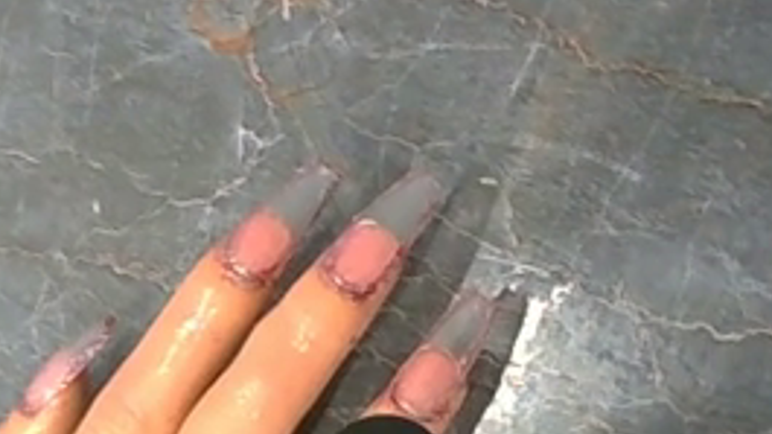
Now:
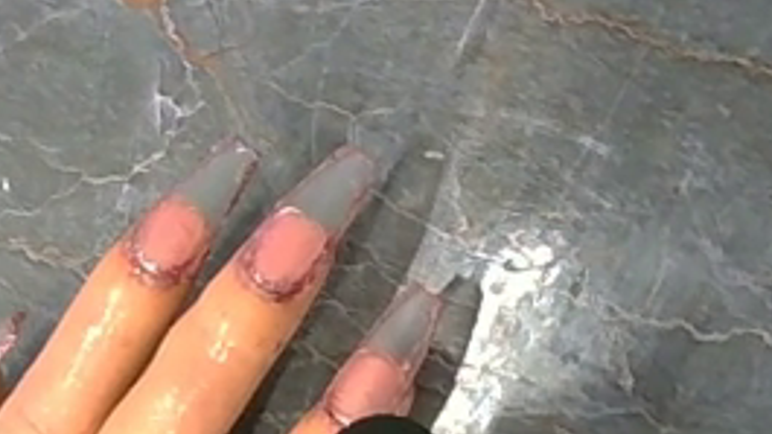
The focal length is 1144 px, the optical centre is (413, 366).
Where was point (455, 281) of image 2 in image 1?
[504, 290]
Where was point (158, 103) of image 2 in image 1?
[241, 136]
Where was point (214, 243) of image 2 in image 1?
[295, 252]
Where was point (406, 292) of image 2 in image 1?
[461, 299]
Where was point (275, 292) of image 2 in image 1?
[353, 292]
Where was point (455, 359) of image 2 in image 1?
[503, 358]
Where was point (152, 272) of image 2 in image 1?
[243, 275]
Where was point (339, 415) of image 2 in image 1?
[403, 402]
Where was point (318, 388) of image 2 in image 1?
[380, 384]
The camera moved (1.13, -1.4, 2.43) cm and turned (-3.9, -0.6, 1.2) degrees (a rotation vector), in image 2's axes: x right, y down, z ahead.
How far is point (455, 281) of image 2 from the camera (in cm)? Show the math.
Same point in image 1: (504, 290)
Lens distortion: small
With the camera's turn undone = (504, 290) rotated by (3.9, 0.6, -1.2) degrees = (514, 209)
Shift in y = 209 - 281 = -72 px
Pixels from centre = 209 - 366 = -157 px
Depth = (focal length · move down - pixels from centre · move ahead) / shift = (1144 · (-1.4) - (-157) · 2.43) / (-72) = (-1601.6 - (-381.51)) / (-72) = -1220.09 / (-72) = 16.9 cm
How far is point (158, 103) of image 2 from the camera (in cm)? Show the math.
Same point in image 1: (241, 136)
Lens distortion: small
With the camera's turn undone = (241, 136) rotated by (3.9, 0.6, -1.2) degrees = (245, 58)
Shift in x = 245 - 158 = 87 px
Pixels from centre = 245 - 413 = -168 px
Depth = (focal length · move right - pixels from centre · move ahead) / shift = (1144 · 1.13 - (-168) · 2.43) / 87 = (1292.72 - (-408.24)) / 87 = 1700.96 / 87 = 19.6 cm
